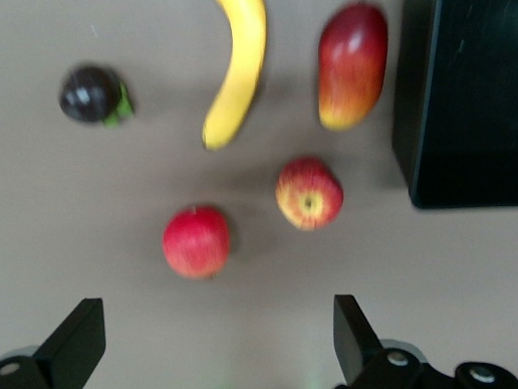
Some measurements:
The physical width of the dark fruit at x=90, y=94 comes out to 6.7 cm.
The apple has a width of 6.3 cm.
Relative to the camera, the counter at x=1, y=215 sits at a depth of 49.8 cm.
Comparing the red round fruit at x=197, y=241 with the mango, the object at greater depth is the red round fruit.
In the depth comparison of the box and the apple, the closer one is the box.
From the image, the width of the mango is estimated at 6.0 cm.
